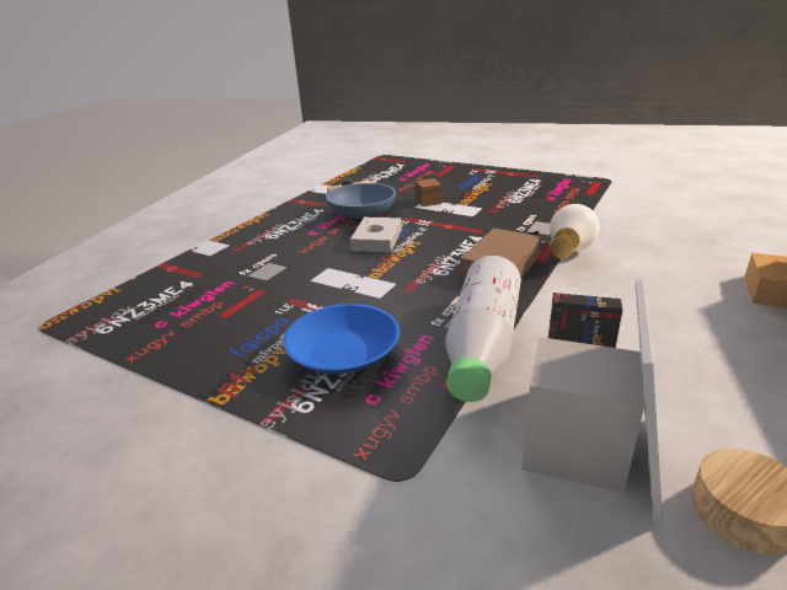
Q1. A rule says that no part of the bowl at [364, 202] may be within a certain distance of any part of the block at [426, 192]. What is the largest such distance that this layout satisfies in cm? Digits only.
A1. 3.6

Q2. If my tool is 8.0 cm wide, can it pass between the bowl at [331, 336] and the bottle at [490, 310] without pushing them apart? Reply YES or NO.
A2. NO

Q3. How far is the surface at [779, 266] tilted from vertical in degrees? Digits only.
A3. 90

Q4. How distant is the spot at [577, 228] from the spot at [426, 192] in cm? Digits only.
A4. 24.1

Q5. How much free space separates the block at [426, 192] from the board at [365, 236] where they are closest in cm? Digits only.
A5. 8.3

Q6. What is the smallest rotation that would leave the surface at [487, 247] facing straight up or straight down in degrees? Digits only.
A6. 0

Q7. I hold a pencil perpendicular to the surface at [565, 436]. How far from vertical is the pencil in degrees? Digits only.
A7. 90

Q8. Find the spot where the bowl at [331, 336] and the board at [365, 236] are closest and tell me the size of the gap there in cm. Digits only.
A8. 15.2

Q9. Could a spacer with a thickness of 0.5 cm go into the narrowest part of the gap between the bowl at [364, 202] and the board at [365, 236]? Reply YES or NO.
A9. YES

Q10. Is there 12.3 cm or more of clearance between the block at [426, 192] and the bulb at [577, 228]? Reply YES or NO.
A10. YES

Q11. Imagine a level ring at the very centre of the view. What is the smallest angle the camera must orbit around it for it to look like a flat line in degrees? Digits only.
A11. 30

